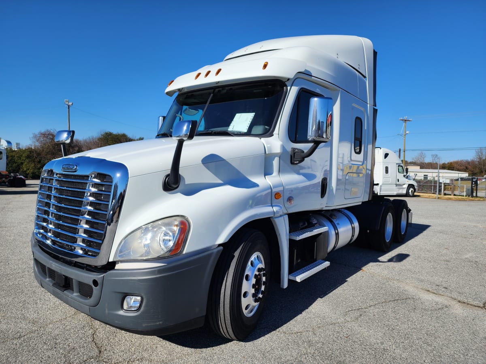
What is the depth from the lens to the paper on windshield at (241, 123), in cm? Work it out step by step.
Opposite edges: (227, 130), (254, 113)
Real size across the view ≈ 36.1 cm
Size in pixels = √((254 - 227)² + (130 - 113)²) = 32 px
Focal length ≈ 350 px
Distance from the camera = focal length · real size / size in pixels = 350 · 36.1 / 32 = 394.8 cm
